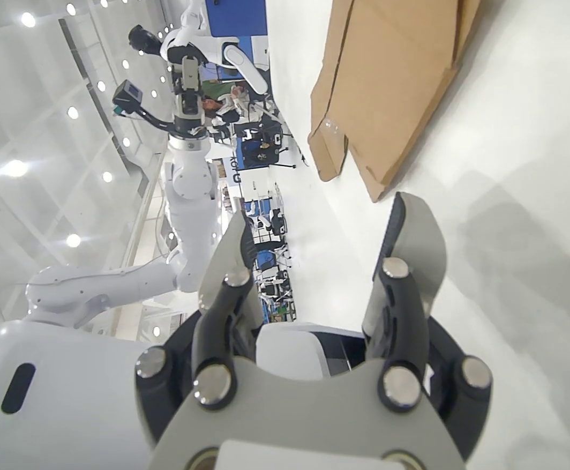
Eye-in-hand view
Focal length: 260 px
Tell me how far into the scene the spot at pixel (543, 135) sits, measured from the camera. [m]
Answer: 0.074
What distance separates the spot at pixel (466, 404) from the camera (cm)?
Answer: 6.2
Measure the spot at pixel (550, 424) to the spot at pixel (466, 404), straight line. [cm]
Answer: 7.0
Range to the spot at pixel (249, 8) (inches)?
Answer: 42.9
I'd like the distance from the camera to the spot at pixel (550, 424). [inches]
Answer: 3.5
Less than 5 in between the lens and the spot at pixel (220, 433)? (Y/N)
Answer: Y
